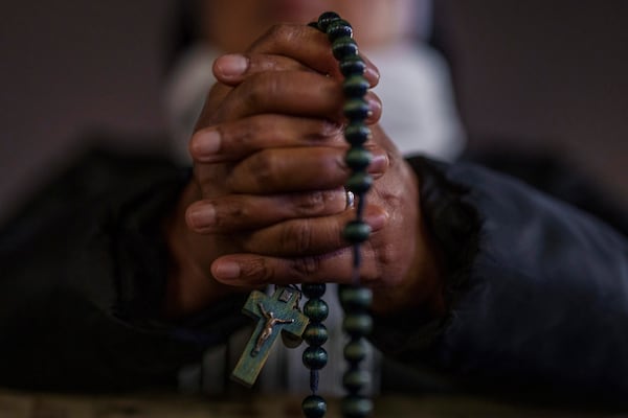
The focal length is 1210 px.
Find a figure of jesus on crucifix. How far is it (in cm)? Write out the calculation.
Location: (267, 327)
Edge pixels: (254, 354), (273, 312)
Size in pixels = √((273 - 254)² + (354 - 312)²) = 46 px
True size ≈ 2.2 cm
Distance = focal length × true size / size in pixels = 1210 × 2.2 / 46 = 57.9 cm
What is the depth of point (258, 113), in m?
0.58
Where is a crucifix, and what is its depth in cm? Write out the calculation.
Location: (268, 329)
Edge pixels: (240, 381), (290, 288)
Size in pixels = √((290 - 240)² + (381 - 288)²) = 106 px
True size ≈ 5.1 cm
Distance = focal length × true size / size in pixels = 1210 × 5.1 / 106 = 58.2 cm
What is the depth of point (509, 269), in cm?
66.0
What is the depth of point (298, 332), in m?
0.58
